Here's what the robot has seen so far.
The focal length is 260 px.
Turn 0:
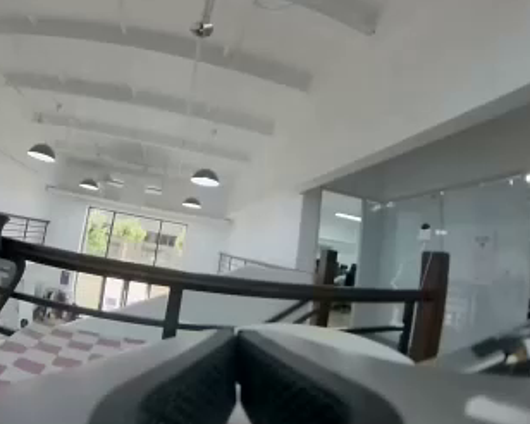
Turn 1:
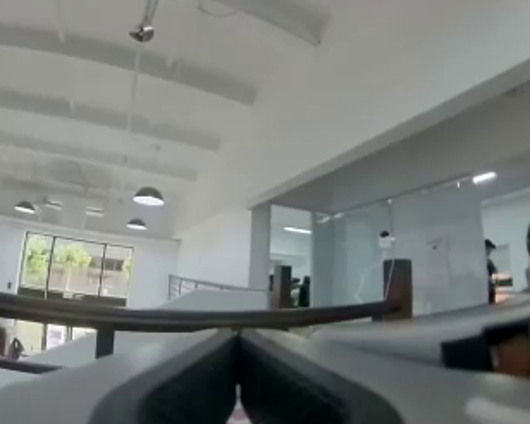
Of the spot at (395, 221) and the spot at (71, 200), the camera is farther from the spot at (71, 200).
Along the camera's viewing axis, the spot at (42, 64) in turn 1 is 2.48 m out.
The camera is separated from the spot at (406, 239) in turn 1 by 3.64 m.
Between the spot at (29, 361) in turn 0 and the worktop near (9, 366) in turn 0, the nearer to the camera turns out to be the worktop near (9, 366) in turn 0.
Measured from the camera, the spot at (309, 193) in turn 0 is 4.19 m away.
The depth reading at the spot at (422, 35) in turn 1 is 1.51 m.
